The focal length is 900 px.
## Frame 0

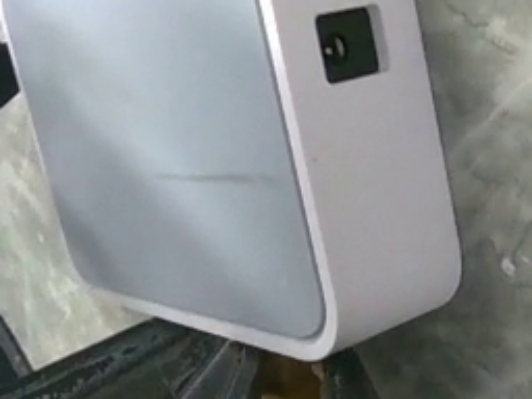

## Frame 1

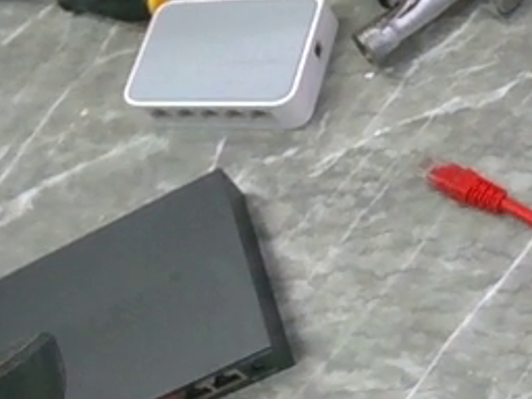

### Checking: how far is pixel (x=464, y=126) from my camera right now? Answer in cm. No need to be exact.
about 42 cm

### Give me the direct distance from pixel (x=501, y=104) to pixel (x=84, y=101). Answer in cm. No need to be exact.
about 25 cm

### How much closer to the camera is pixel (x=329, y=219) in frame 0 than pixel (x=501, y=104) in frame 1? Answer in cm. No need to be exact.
30 cm

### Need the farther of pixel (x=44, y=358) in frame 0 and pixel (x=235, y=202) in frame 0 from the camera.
pixel (x=44, y=358) in frame 0

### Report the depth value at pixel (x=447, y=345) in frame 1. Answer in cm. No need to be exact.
about 37 cm

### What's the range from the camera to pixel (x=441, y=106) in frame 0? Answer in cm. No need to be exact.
about 12 cm

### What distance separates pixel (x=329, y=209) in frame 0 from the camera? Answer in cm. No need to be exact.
about 11 cm

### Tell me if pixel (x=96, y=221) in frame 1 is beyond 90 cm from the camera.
no

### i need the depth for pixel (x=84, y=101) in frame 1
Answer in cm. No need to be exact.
about 54 cm

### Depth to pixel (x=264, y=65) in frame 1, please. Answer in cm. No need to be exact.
about 46 cm

